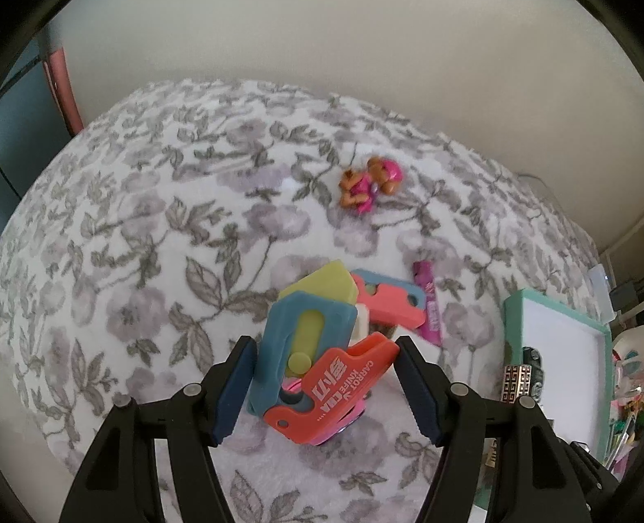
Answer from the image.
Of the blue-and-yellow toy knife at 304,338 and the surface at 275,254, the more remote from the camera is the surface at 275,254.
From the viewpoint of this photo, the red carrot knife at 341,391 is 10.1 centimetres away.
From where the picture was taken, the surface at 514,266 is about 25.6 centimetres away.
The 3D distance between the surface at 164,295 and the red carrot knife at 341,391 comes to 18.0 centimetres.
